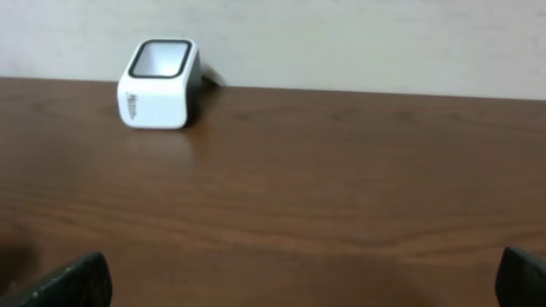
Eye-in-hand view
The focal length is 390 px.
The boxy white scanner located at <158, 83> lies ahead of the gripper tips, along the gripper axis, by 38.6 cm.
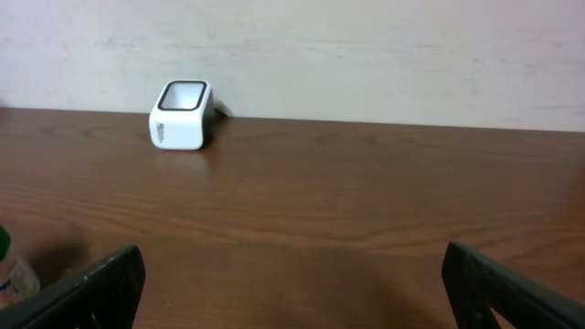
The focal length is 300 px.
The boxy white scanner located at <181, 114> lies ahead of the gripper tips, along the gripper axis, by 38.6 cm.
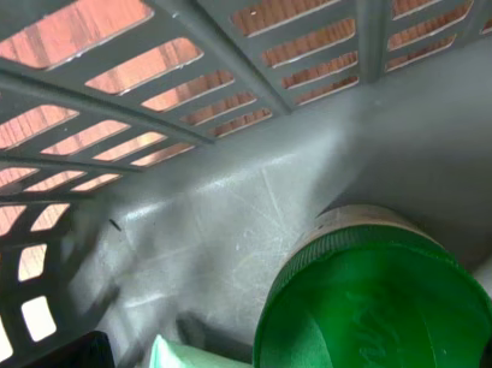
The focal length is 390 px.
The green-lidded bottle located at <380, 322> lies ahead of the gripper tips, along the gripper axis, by 0.6 cm.
